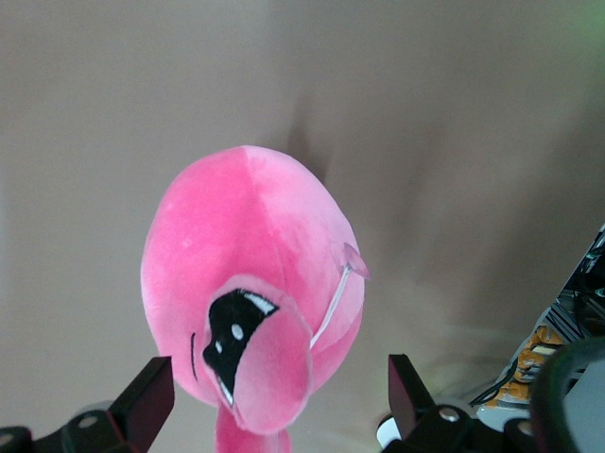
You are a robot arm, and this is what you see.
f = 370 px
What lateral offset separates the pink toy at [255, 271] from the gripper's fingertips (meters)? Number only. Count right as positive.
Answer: -0.011
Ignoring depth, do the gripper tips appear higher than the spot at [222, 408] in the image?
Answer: yes
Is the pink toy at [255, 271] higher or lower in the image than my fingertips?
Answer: higher
